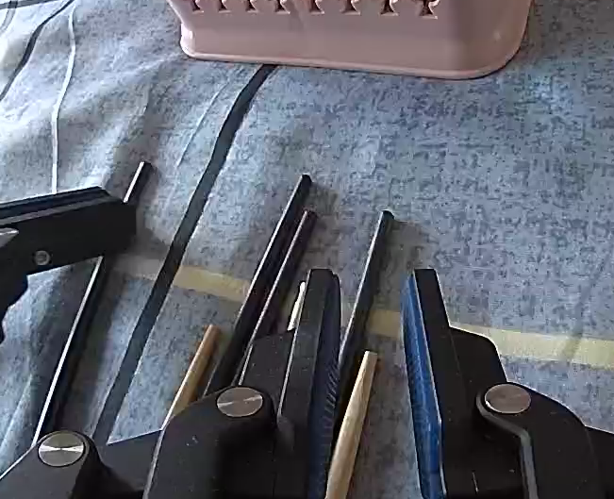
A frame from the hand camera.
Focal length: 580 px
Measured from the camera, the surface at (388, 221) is six inches away.
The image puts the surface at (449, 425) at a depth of three inches.
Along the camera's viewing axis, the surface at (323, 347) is four inches out.
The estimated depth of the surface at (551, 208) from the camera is six inches.
